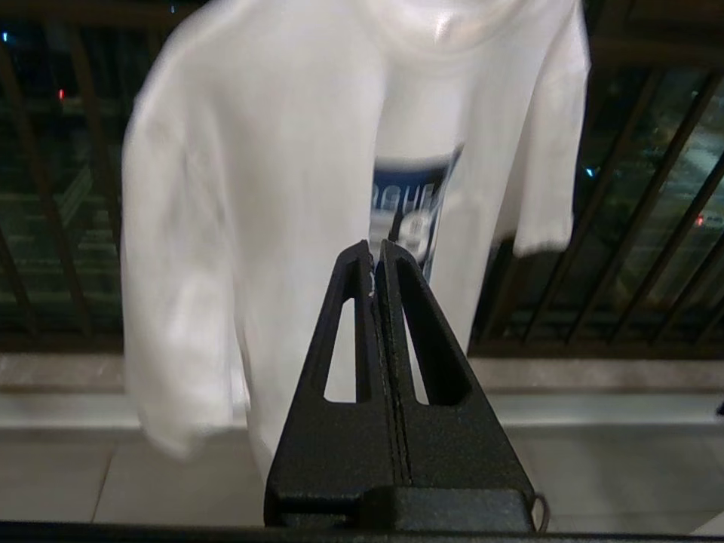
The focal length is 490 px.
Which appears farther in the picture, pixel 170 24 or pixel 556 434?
pixel 556 434

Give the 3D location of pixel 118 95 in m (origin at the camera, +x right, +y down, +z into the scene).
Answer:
(-0.453, -0.328, 0.888)

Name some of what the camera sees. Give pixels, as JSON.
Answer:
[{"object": "hanging white garment", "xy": [268, 175]}]

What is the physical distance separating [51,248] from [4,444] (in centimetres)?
61.6

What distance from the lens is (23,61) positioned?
2.726 feet

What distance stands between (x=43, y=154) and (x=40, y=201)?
0.383 feet

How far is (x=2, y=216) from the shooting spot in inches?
40.81

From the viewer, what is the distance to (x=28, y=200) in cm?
101.1

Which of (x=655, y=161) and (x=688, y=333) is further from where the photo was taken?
(x=688, y=333)

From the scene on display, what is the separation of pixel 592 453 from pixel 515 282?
67.7 centimetres

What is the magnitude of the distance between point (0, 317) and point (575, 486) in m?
1.669

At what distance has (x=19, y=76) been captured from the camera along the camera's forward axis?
0.842 meters

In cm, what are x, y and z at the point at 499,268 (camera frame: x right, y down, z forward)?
(34.0, -0.6, 125.0)

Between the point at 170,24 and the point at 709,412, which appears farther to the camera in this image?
the point at 709,412

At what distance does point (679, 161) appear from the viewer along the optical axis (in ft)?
3.638

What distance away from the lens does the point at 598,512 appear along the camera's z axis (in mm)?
1407

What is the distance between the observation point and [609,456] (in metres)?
1.543

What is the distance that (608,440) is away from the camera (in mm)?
1580
